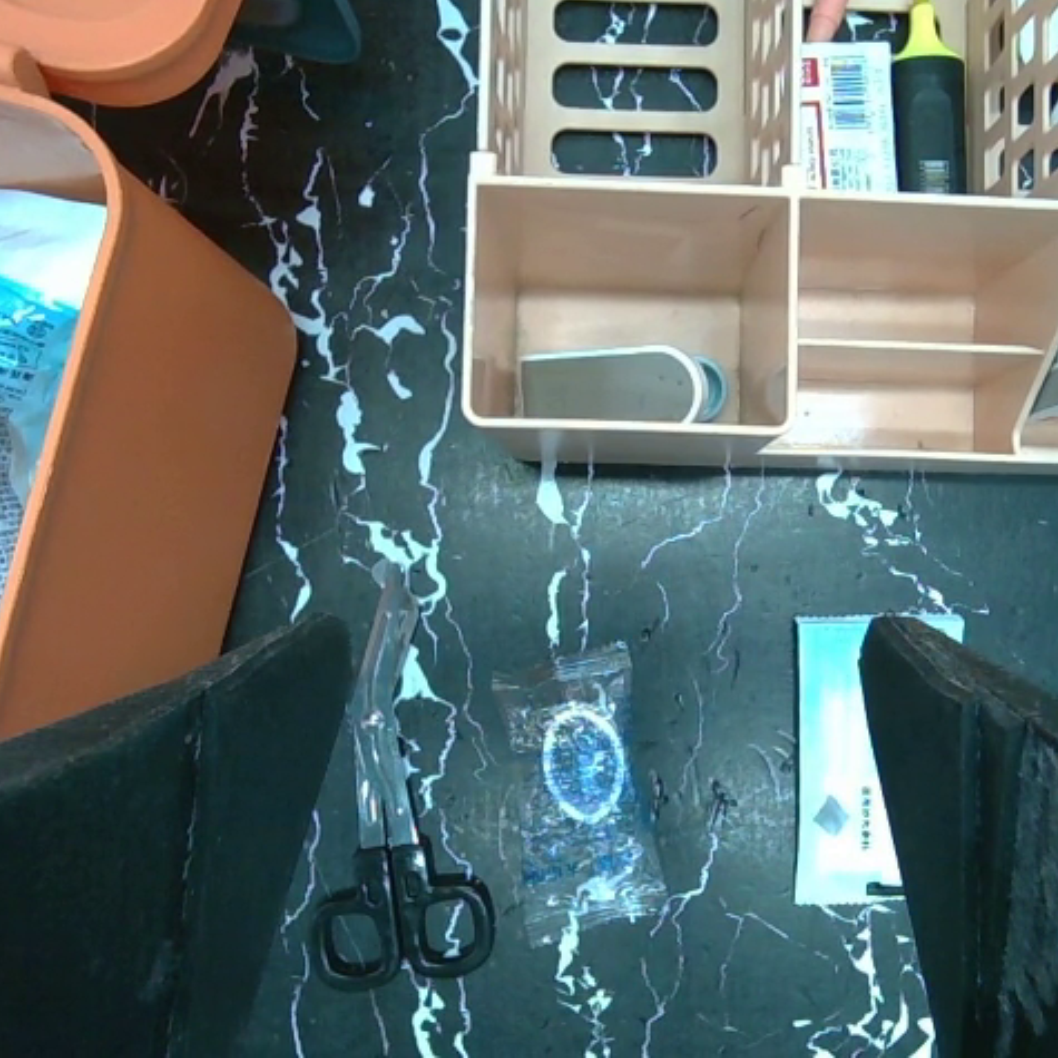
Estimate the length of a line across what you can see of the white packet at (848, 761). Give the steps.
Real size ≈ 10.1 cm
Edges: (848, 618), (848, 903)
Size in the image = 903 - 618 = 285 px
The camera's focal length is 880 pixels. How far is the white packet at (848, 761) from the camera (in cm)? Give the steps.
Depth = focal length · real size / size in the image = 880 · 10.1 / 285 = 31.2 cm
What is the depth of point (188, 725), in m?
0.094
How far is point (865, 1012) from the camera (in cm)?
30.8
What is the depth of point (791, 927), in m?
0.308
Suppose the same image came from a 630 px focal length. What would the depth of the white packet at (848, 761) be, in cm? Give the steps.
Depth = focal length · real size / size in the image = 630 · 10.1 / 285 = 22.3 cm
